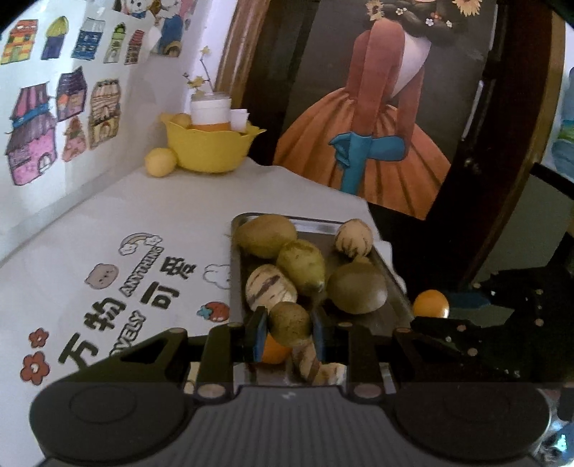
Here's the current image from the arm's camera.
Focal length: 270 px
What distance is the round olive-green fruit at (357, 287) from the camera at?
26.3cm

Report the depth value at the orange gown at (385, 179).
86.1cm

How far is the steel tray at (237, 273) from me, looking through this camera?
27.5cm

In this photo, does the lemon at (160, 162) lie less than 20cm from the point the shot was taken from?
no

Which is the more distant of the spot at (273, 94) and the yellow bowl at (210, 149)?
the spot at (273, 94)

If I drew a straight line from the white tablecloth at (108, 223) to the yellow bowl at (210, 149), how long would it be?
23.8cm

